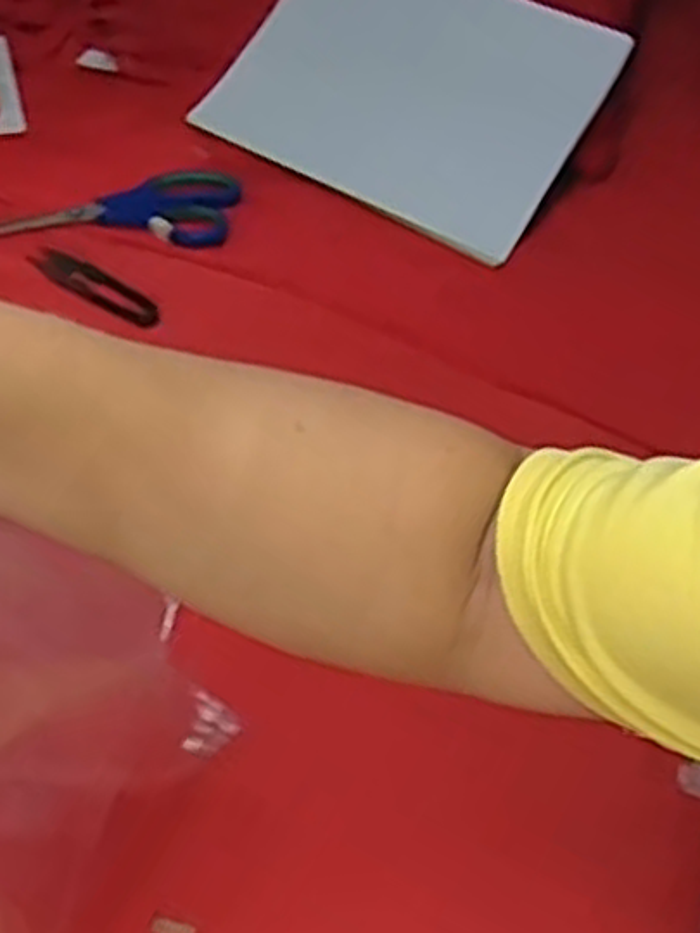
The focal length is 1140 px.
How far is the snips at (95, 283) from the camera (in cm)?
69.3
